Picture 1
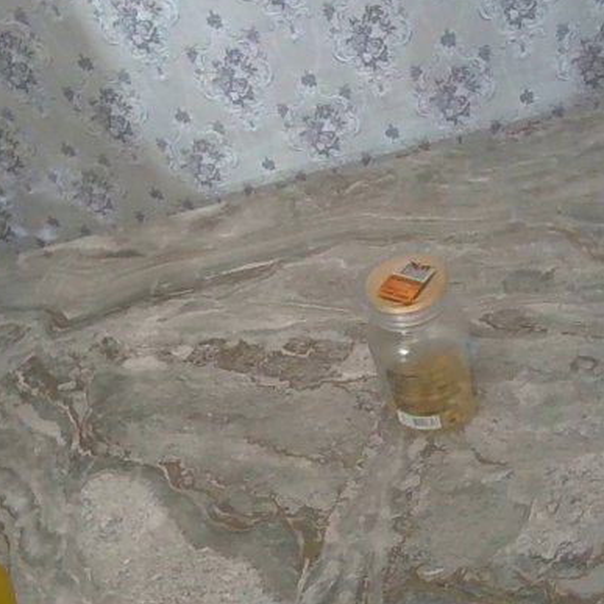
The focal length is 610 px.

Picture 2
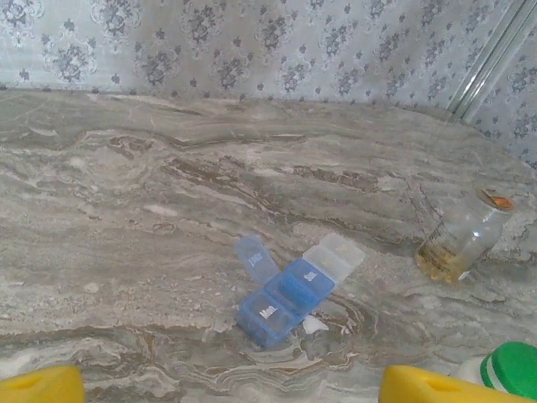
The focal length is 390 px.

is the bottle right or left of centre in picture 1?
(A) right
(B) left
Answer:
A
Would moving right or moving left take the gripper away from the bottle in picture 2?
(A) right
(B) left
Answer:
B
